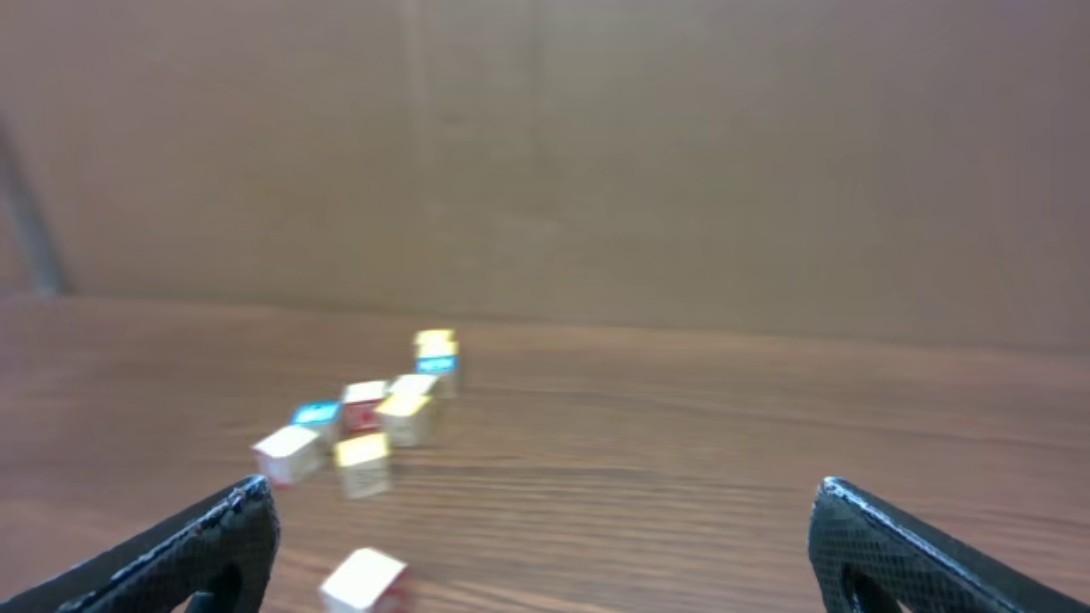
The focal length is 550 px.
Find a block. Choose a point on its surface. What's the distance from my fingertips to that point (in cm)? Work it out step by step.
Where the fingertips would meet: at (538, 507), depth: about 9.5 cm
Block: at (290, 453), depth: about 39.9 cm
Ahead = object depth - fingertip depth = 39.9 - 9.5 = 30.4 cm
Right of the fingertips: about -18.1 cm
Down from the fingertips: about 7.4 cm
Total distance = sqrt(ahead^2 + right^2 + down^2) = sqrt(30.4^2 + (-18.1)^2 + 7.4^2) = 36.1 cm
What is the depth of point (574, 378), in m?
0.537
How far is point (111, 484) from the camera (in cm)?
41.8
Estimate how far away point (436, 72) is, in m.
0.592
